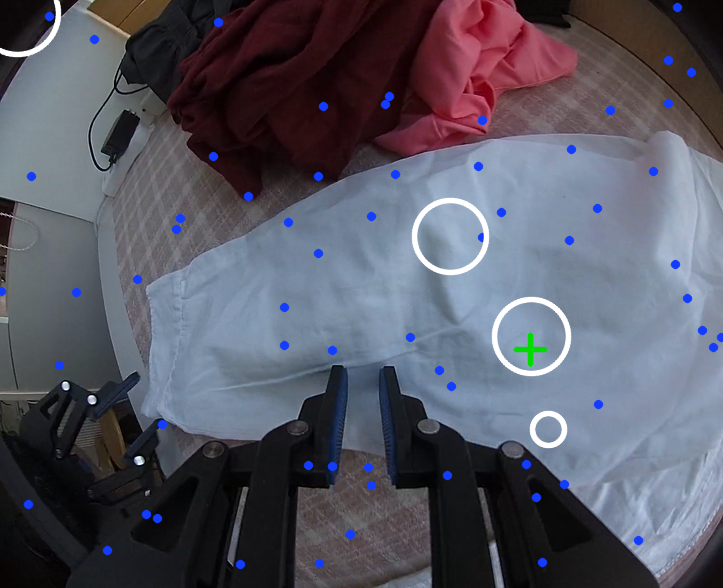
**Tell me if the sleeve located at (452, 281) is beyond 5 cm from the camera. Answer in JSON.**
{"answer": true}

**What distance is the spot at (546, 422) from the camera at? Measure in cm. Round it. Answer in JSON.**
{"answer_cm": 9}

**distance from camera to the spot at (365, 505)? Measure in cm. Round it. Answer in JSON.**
{"answer_cm": 11}

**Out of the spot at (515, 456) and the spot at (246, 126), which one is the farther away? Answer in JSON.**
{"answer": "spot at (246, 126)"}

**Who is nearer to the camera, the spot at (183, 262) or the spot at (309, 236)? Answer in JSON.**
{"answer": "spot at (309, 236)"}

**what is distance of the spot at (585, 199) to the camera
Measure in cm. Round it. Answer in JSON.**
{"answer_cm": 9}

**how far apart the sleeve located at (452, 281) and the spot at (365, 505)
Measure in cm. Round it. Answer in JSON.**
{"answer_cm": 11}

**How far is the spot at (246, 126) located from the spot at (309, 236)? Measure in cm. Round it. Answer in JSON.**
{"answer_cm": 6}

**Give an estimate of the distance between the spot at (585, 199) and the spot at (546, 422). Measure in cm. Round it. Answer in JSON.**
{"answer_cm": 10}

